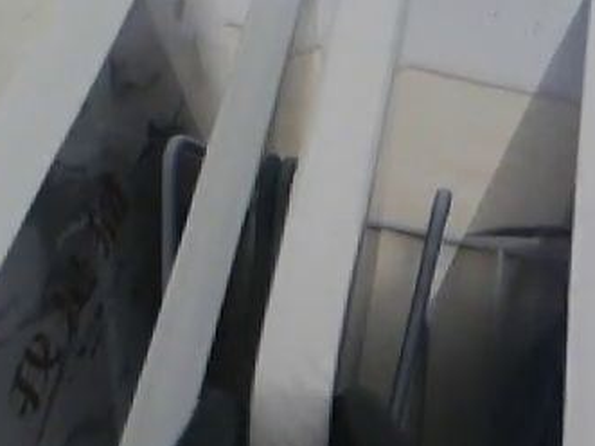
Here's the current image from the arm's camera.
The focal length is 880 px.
The photo places the point at (x=58, y=365) at a depth of 196 mm.
Along the camera's viewing axis, the point at (x=541, y=4) is 392 mm out.
The point at (x=92, y=222) is at a depth of 200 mm.
The point at (x=399, y=121) lies at roughly 440 mm from the camera.
The distance between the camera and the point at (x=79, y=326) comes out to 204 mm.
